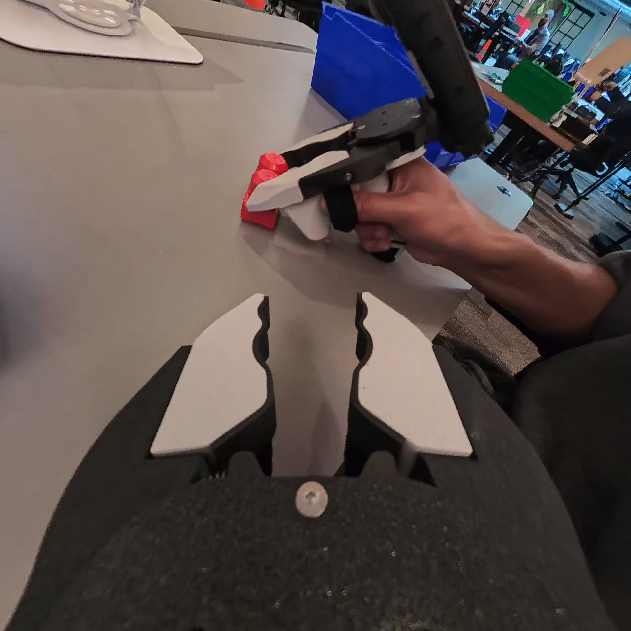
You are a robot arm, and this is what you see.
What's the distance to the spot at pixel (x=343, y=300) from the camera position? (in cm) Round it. Estimated at 24 centimeters.
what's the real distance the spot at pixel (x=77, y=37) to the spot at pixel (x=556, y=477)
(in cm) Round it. ~66 centimeters
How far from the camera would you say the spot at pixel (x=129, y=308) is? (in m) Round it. That's 0.17 meters.
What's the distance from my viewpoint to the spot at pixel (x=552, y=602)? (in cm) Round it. The spot at pixel (x=552, y=602) sits about 4 centimeters away.
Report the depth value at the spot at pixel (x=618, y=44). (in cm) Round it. About 157 centimeters from the camera.
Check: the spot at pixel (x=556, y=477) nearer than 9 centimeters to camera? no
